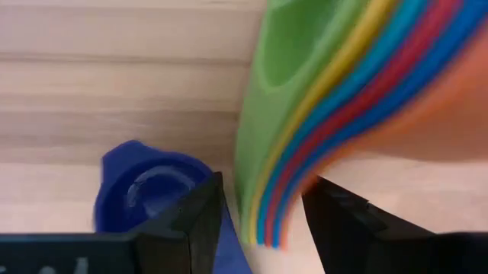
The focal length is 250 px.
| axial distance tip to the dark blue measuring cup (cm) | 0.9 |
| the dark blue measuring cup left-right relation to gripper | left |
